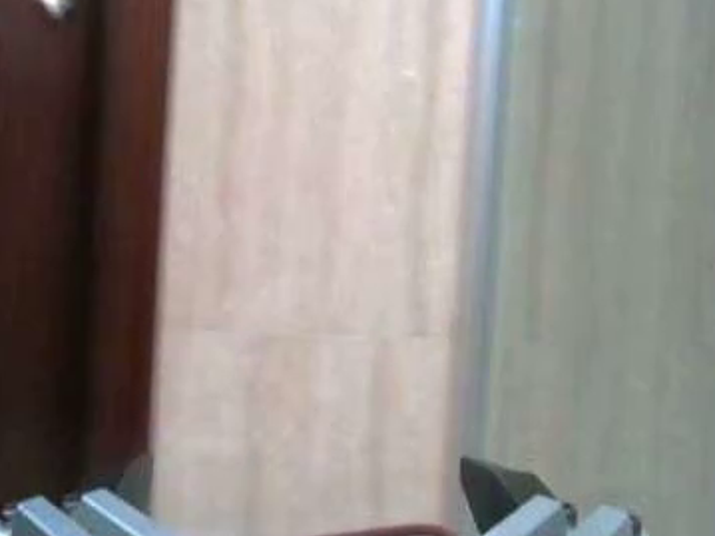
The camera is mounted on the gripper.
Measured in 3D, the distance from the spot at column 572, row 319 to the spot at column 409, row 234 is 290 mm.
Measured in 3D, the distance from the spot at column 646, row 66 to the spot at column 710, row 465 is 362 mm.
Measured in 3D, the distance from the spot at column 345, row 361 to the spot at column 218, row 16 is 383 mm.
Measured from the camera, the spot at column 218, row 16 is 782 mm away.
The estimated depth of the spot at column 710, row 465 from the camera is 758 mm.
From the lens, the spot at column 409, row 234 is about 959 mm away.
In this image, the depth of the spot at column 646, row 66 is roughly 848 mm.
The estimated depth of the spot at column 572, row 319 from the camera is 1053 mm.
